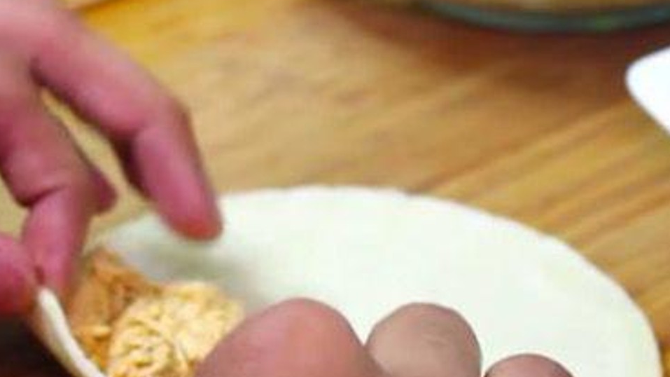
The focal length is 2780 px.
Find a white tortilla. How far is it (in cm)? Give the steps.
Pixel: (405, 271)
Edge pixels: (105, 242), (657, 350)
Apparent size = √((657 − 105)² + (350 − 242)²) = 562 px
True size ≈ 13.0 cm
Distance = focal length × true size ÷ apparent size = 2780 × 13.0 ÷ 562 = 64.3 cm
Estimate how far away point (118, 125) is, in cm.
64.4
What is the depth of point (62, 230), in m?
0.611
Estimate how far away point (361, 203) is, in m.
0.665
